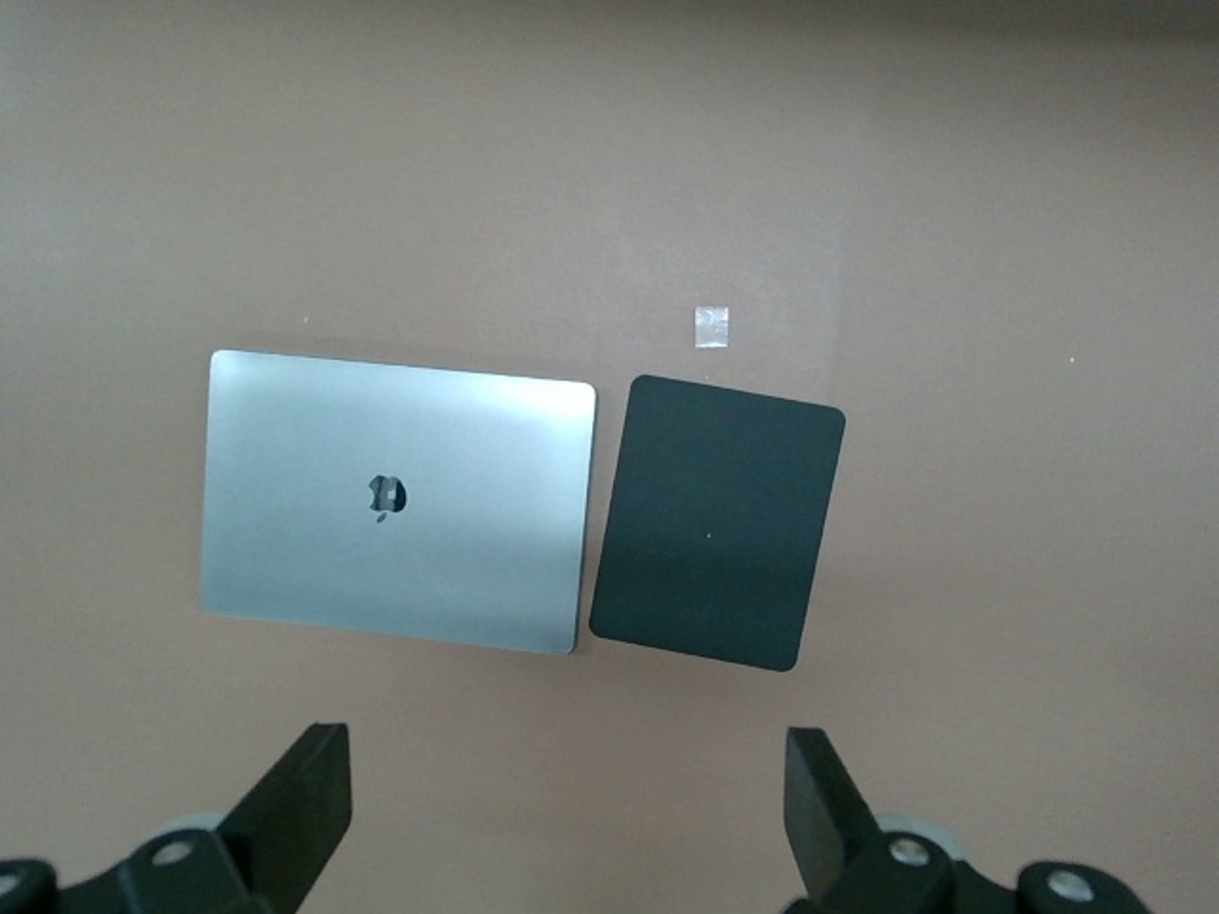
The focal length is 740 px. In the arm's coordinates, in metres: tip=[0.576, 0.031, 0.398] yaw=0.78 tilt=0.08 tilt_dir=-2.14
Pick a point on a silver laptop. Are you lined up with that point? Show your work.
Silver laptop: pixel (400, 499)
Going straight down, the gripper lands at: (645, 490)
Gap right in the picture ≈ -0.187 m
Gap up in the picture ≈ -0.004 m
Picture right, in the arm's axes = (cos(yaw), sin(yaw)) = (cos(0.78), sin(0.78)) = (0.711, 0.703)
Picture up, in the arm's axes = (-sin(yaw), cos(yaw)) = (-0.703, 0.711)
Move = gap right × picture right + gap up × picture up = -0.187 × (0.711, 0.703) + (-0.004) × (-0.703, 0.711) = (-0.130, -0.134) m
Goal = tip + move = (0.576, 0.031) + (-0.130, -0.134) = (0.446, -0.103) m
Length of the move = √((-0.130)² + (-0.134)²) = 0.187 m
Lined up (within 0.02 m)? 0.187 ≥ 0.02, so no
